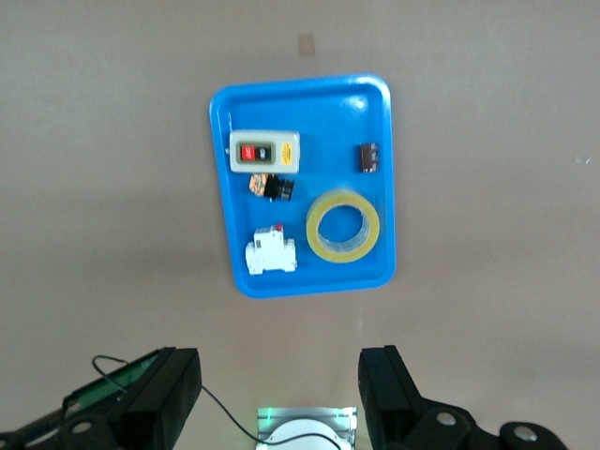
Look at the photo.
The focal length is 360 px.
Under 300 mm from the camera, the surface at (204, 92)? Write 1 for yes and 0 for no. 0
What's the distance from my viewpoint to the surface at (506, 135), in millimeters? 572 mm
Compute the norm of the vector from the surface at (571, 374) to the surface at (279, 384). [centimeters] 56 cm
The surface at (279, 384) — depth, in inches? 27 in
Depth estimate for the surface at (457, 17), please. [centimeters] 52 cm
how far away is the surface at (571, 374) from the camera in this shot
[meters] 0.70 m
